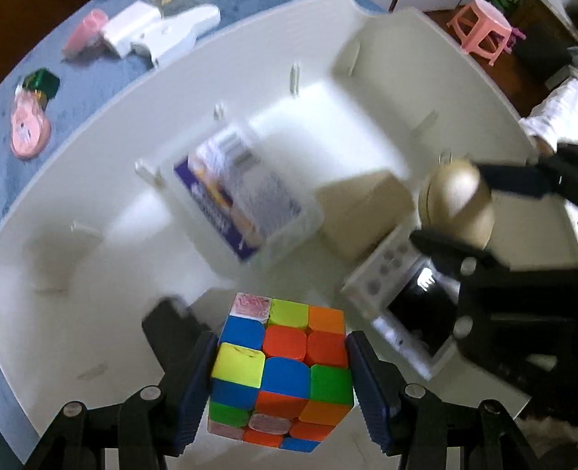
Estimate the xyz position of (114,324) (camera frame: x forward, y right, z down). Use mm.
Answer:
(162, -123, 60)

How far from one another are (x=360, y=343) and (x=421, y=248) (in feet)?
0.200

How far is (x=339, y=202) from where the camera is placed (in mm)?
159

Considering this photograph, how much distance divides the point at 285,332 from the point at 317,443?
5.7 centimetres

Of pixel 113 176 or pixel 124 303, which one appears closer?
pixel 113 176

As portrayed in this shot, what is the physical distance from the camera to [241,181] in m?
0.147

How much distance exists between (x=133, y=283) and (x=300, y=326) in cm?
12.2

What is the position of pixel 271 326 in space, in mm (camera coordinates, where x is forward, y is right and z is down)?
(113, -7, 38)

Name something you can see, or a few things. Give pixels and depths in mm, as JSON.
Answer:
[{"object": "white handheld console", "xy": [407, 322], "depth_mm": 147}]

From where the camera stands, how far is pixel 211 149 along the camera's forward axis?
0.488ft

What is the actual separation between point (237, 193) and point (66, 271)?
0.476 feet

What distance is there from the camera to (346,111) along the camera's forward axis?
0.193 meters

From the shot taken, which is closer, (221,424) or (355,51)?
(221,424)

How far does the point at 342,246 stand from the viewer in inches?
6.12

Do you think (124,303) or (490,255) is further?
(124,303)

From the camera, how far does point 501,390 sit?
0.352 feet

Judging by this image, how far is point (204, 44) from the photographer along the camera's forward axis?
0.339 ft

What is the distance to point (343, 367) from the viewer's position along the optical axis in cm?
10.0
